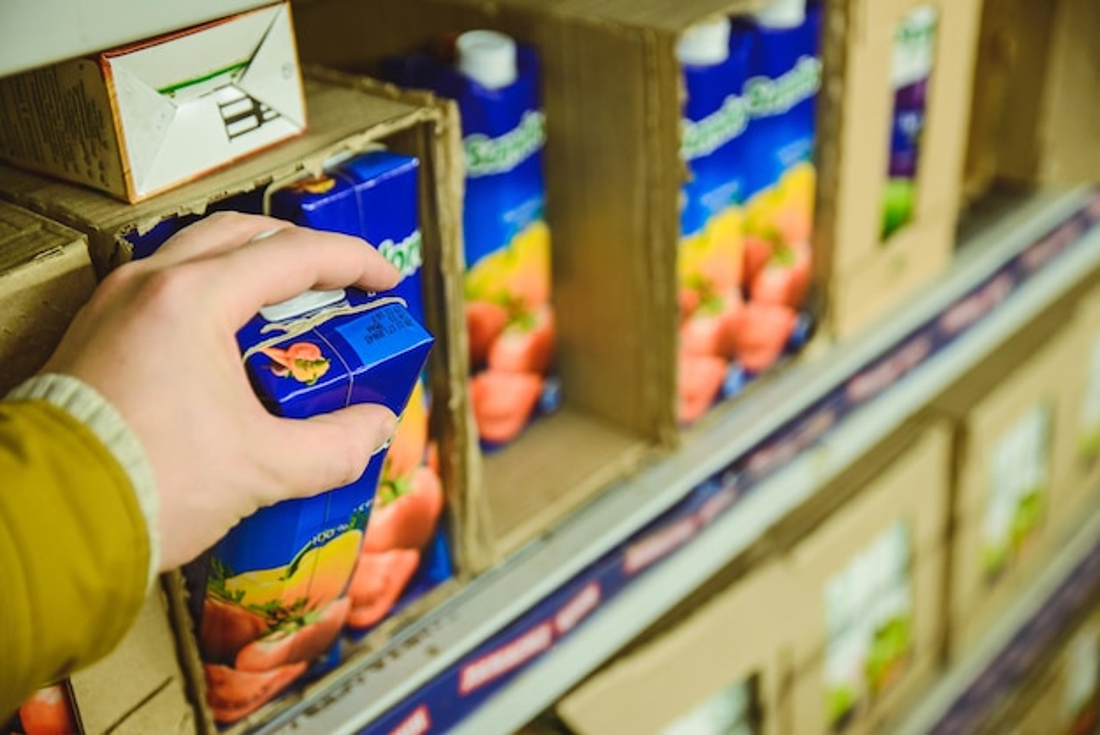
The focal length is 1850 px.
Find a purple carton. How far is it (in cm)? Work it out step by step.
Position in the image: (311, 535)
Opposite edges: (245, 714), (357, 292)
Apparent span = √((357 − 245)² + (714 − 292)²) = 437 px
Physical span ≈ 19.5 cm
Distance from the camera = focal length × physical span ÷ apparent span = 1850 × 19.5 ÷ 437 = 82.6 cm
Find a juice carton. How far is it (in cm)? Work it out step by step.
Position in the image: (410, 456)
Opposite edges: (361, 153), (406, 600)
Apparent span = √((406 − 361)² + (600 − 153)²) = 449 px
Physical span ≈ 22.4 cm
Distance from the camera = focal length × physical span ÷ apparent span = 1850 × 22.4 ÷ 449 = 92.3 cm
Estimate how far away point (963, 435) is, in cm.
137.4
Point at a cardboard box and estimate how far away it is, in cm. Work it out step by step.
Position in the image: (1007, 473)
Opposite edges: (969, 649), (1042, 315)
Apparent span = √((1042 − 969)² + (649 − 315)²) = 342 px
Physical span ≈ 28.0 cm
Distance from the camera = focal length × physical span ÷ apparent span = 1850 × 28.0 ÷ 342 = 151.5 cm
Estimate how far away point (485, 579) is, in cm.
100.8
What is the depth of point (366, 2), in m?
1.16
